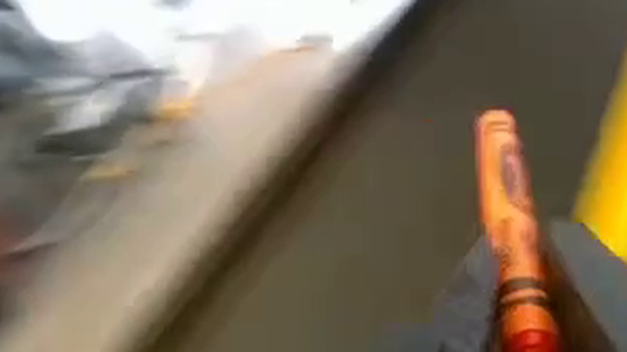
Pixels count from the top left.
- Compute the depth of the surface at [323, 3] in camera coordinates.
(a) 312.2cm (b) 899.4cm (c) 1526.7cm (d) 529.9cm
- (a)
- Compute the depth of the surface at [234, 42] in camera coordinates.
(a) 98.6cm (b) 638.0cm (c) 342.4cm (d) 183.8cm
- (c)
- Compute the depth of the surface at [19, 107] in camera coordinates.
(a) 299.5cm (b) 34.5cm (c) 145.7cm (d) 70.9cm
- (a)
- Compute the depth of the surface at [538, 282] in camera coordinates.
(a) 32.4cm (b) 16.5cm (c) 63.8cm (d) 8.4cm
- (d)
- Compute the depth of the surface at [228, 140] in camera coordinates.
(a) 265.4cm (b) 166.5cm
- (a)
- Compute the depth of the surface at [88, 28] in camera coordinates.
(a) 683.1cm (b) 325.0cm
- (b)
